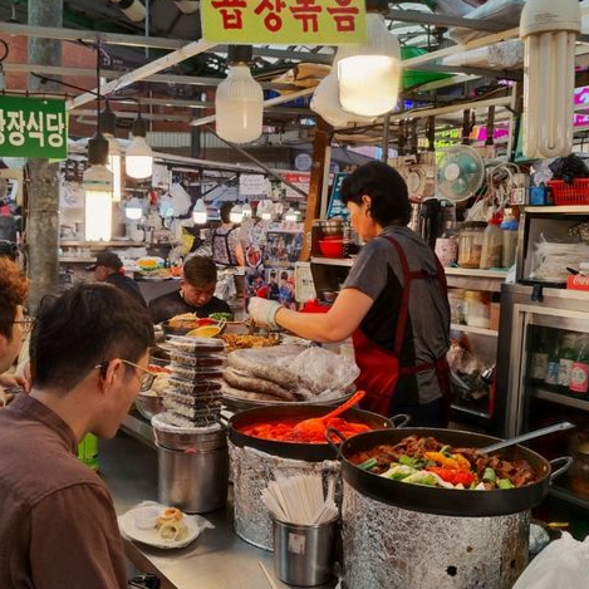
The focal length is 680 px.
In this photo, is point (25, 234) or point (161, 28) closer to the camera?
point (25, 234)

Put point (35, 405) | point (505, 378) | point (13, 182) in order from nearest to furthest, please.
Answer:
1. point (35, 405)
2. point (505, 378)
3. point (13, 182)

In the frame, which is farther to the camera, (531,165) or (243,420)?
(531,165)

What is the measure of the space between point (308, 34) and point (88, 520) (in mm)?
1543

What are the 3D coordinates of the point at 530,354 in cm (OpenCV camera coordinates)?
(132, 34, 386)

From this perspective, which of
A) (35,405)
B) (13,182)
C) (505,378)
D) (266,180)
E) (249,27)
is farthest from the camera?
(266,180)

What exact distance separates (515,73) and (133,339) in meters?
3.81

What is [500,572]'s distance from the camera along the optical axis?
5.09 ft

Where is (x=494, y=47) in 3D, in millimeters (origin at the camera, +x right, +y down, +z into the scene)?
(1155, -1433, 3986)

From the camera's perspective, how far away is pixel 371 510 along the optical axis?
5.20 feet

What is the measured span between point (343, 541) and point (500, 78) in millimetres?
3688

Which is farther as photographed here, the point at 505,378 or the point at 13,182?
the point at 13,182

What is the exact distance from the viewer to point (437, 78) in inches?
197

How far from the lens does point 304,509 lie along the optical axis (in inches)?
68.9

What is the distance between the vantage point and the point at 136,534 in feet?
6.59

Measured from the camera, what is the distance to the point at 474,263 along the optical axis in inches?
174

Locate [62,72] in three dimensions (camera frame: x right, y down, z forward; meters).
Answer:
(-1.81, -1.73, 5.23)

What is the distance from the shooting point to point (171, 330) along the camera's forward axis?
11.5ft

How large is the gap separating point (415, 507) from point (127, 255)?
484 inches

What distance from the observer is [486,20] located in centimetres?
364

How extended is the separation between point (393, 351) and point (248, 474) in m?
1.17

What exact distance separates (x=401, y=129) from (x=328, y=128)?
74 cm

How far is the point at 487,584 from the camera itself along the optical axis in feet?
5.08
